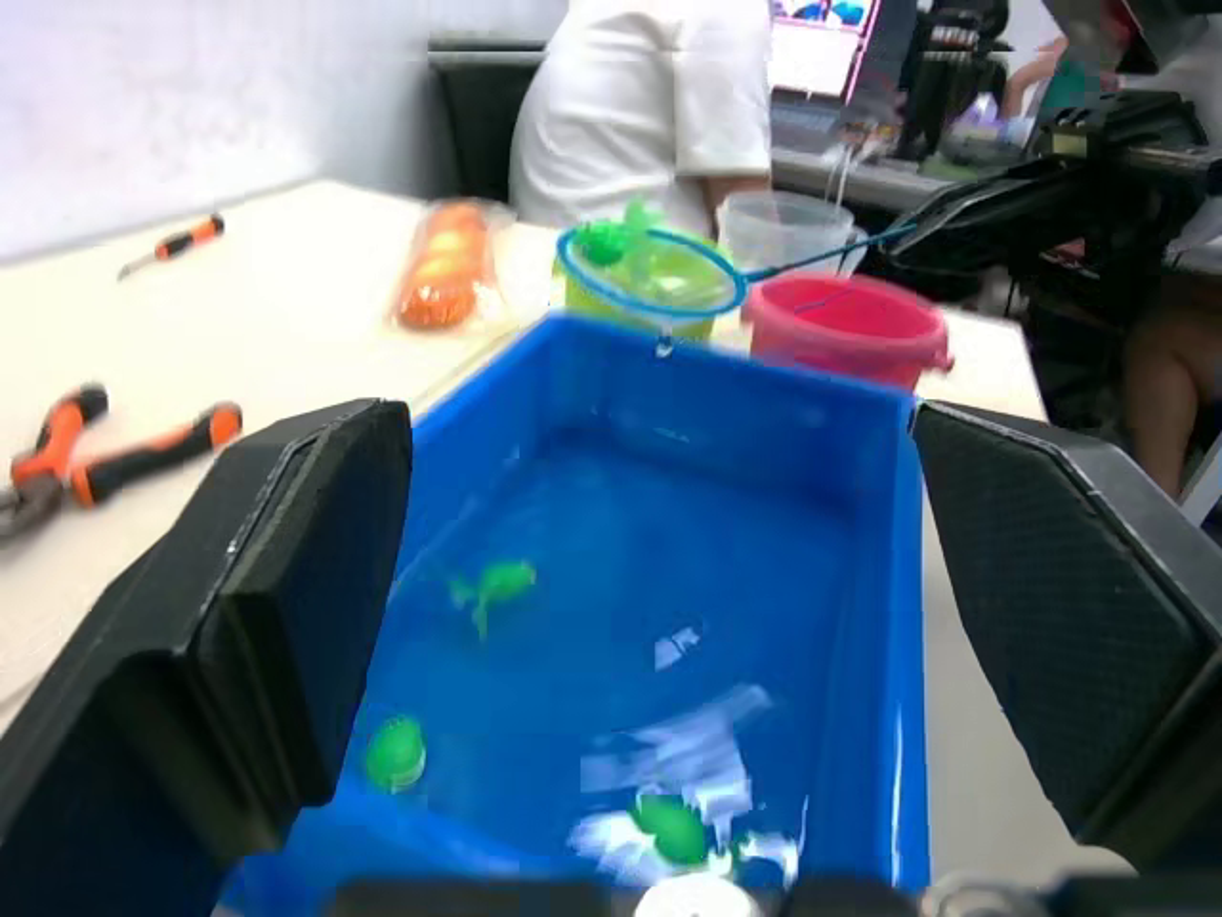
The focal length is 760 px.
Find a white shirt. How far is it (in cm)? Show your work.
Location: (646, 100)
Edges: (518, 117), (768, 117)
Span in the image = 768 − 518 = 250 px
Real span ≈ 33.5 cm
Distance from the camera = focal length × real span / span in the image = 760 × 33.5 / 250 = 101.8 cm
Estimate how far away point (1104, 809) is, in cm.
6.4
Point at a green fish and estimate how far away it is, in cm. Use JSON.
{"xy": [503, 581], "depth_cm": 31.0}
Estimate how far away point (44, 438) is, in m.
0.384
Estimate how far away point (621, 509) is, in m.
0.367
